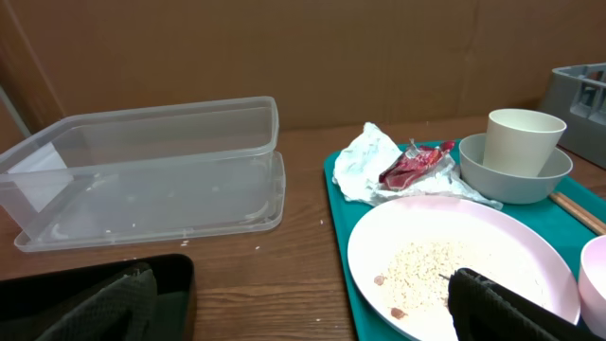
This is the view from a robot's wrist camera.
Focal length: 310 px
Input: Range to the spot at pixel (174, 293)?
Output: Estimated at 28.7 cm.
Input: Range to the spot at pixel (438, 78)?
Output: Estimated at 57.9 cm.
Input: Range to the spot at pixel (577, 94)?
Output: Estimated at 45.2 cm.
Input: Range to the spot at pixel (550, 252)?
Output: Estimated at 26.6 cm.
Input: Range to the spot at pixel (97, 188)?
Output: Estimated at 32.4 cm.
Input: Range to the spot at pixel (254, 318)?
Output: Estimated at 26.5 cm.
